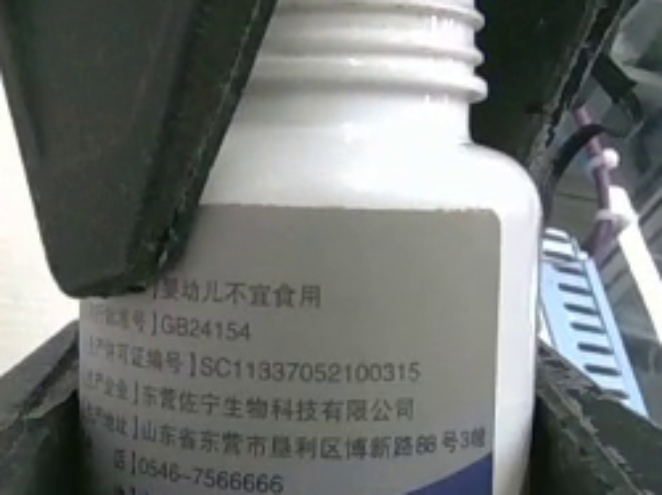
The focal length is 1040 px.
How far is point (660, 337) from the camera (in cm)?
47.2
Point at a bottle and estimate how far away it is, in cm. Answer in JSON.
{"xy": [308, 414], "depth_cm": 8.9}
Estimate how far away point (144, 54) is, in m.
0.087
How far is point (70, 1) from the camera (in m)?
0.094
